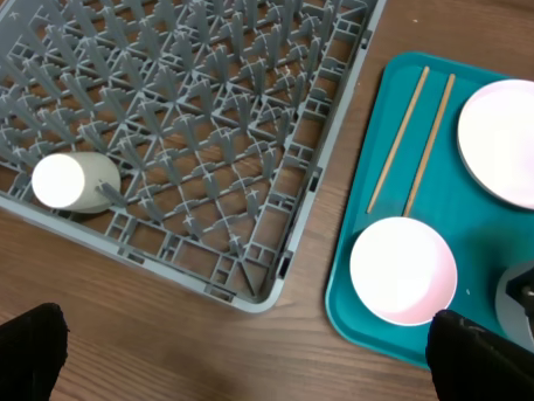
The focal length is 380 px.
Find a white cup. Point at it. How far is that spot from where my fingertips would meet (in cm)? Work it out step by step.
Where the fingertips would meet: at (245, 326), depth ≈ 9.5 cm
White cup: at (74, 182), depth ≈ 39.1 cm
Forward = object depth - fingertip depth = 39.1 - 9.5 = 29.6 cm
Right of the fingertips ≈ -18.0 cm
Down from the fingertips ≈ -4.3 cm
Straight-line distance = √(forward² + right² + down²) = √(29.6² + (-18.0)² + (-4.3)²) = 34.9 cm
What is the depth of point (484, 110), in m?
0.521
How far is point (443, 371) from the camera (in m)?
0.090
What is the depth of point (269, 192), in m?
0.484
